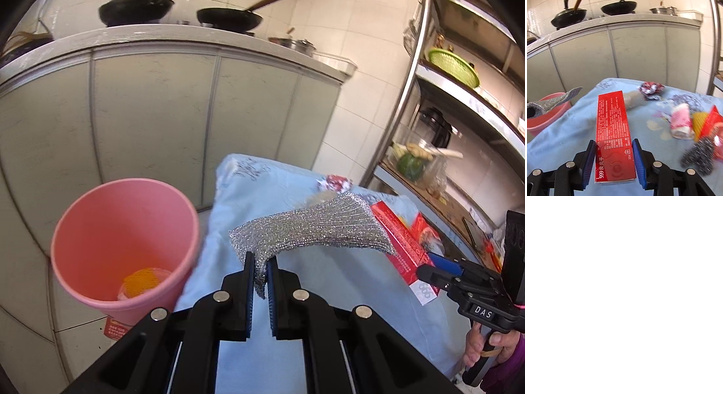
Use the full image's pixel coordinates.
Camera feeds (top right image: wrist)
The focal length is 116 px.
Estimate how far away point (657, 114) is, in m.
0.279
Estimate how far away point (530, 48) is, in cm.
54.1
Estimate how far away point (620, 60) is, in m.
0.727
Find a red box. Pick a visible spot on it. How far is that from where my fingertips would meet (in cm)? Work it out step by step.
Where the fingertips would meet: pixel (614, 144), depth: about 12.9 cm
Red box: pixel (613, 131), depth: about 12.6 cm
Forward = object depth - fingertip depth = 12.6 - 12.9 = -0.3 cm
Right of the fingertips: about -0.1 cm
Down from the fingertips: about -1.6 cm
Straight-line distance = sqrt(forward^2 + right^2 + down^2) = sqrt((-0.3)^2 + (-0.1)^2 + (-1.6)^2) = 1.6 cm
